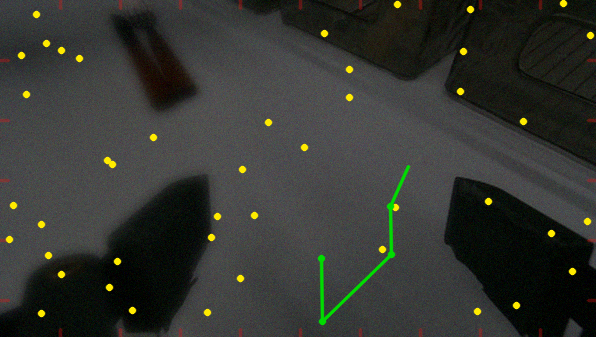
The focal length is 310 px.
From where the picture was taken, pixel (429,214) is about 14.5 centimetres away.
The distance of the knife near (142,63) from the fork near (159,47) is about 2.7 centimetres.
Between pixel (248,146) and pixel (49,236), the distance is 11.0 centimetres.
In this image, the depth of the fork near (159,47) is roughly 25.9 centimetres.
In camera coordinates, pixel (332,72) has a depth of 22.7 centimetres.
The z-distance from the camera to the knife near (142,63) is 24.3 centimetres.
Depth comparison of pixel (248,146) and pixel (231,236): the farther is pixel (248,146).
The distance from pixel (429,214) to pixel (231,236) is 9.5 centimetres.
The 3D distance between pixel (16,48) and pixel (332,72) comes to 30.7 centimetres.
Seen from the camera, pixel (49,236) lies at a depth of 15.2 centimetres.
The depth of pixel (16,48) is 29.3 centimetres.
